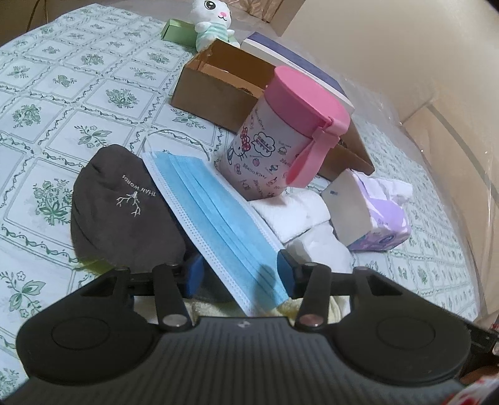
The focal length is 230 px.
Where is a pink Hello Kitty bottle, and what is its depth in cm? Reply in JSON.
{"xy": [280, 137], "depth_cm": 20.4}
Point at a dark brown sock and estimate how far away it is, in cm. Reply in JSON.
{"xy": [124, 212], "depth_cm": 14.9}
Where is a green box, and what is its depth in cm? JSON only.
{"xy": [177, 31], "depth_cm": 42.9}
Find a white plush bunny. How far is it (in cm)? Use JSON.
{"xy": [212, 22], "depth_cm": 40.2}
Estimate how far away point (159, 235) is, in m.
0.152
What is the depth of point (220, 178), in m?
0.254
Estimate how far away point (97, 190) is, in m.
0.143
